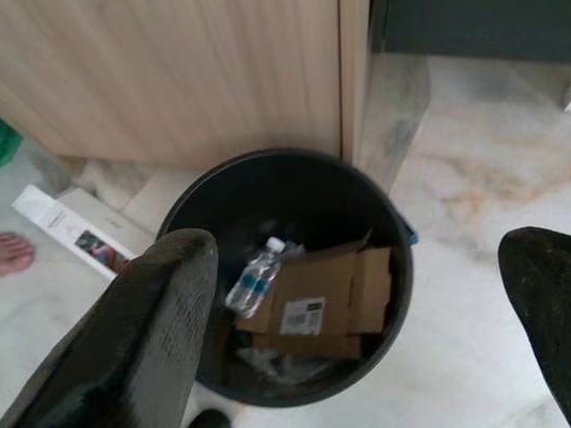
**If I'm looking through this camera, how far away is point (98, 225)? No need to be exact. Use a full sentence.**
Measured from the camera, point (98, 225) is 81 centimetres away.

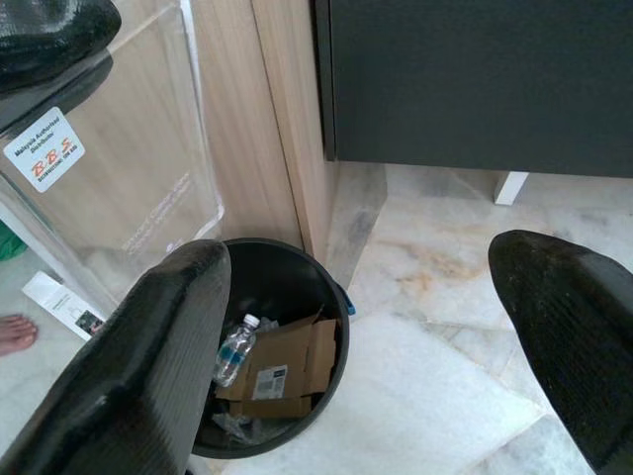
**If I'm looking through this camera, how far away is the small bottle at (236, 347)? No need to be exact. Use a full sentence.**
Measured from the camera, the small bottle at (236, 347) is 72 centimetres away.

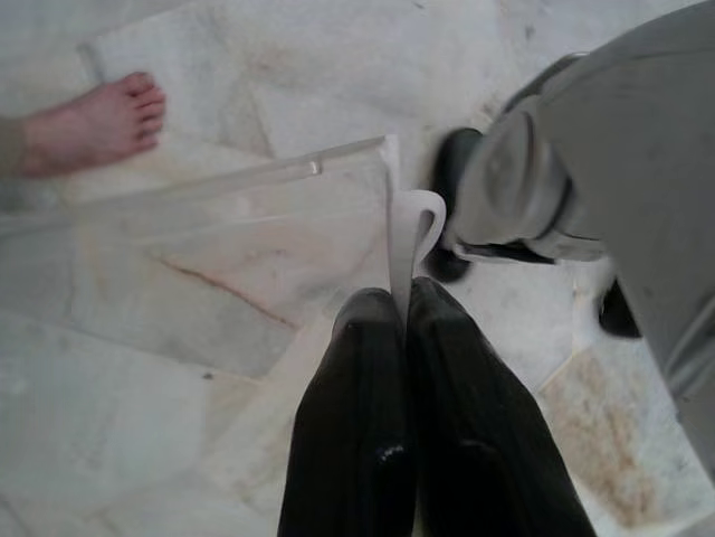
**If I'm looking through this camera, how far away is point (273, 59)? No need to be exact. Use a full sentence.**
Measured from the camera, point (273, 59) is 59 centimetres away.

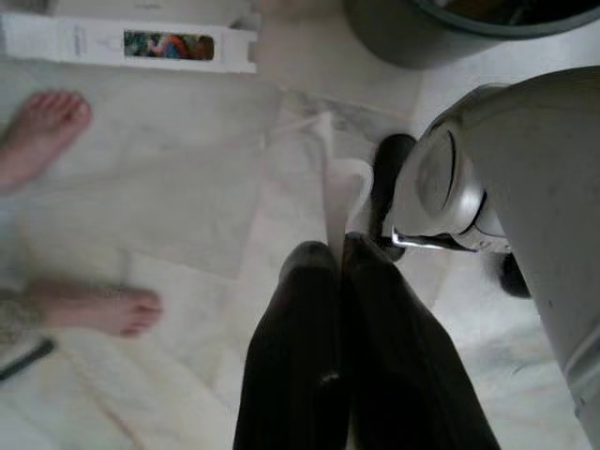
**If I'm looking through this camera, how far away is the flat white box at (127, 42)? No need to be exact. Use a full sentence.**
Measured from the camera, the flat white box at (127, 42) is 55 centimetres away.

